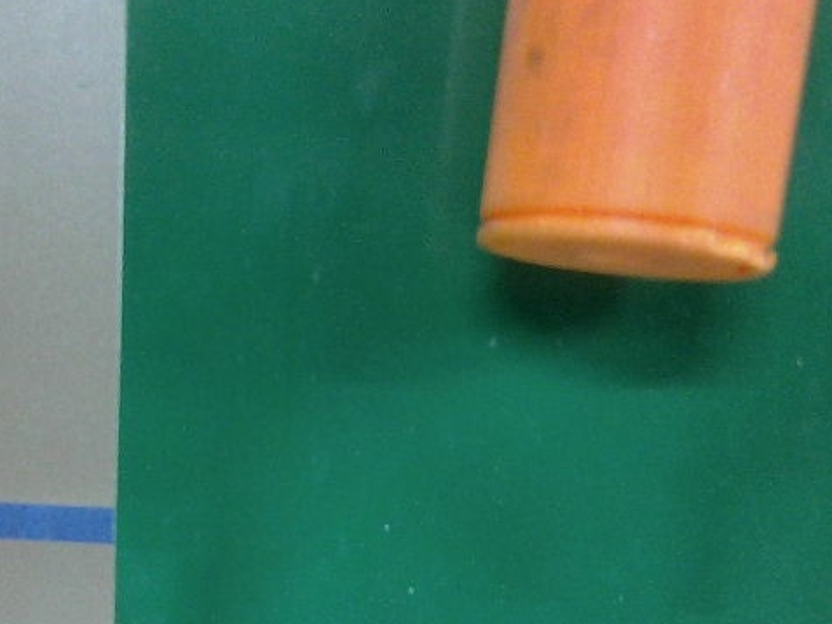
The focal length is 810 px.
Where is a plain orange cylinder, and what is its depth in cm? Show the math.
Position in the image: (646, 112)
Opposite edges: (497, 98), (792, 138)
Span in pixels = √((792 − 497)² + (138 − 98)²) = 298 px
Actual span ≈ 4.5 cm
Depth = focal length × actual span / span in pixels = 810 × 4.5 / 298 = 12.2 cm
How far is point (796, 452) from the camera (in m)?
0.155
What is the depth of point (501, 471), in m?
0.153
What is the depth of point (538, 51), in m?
0.123
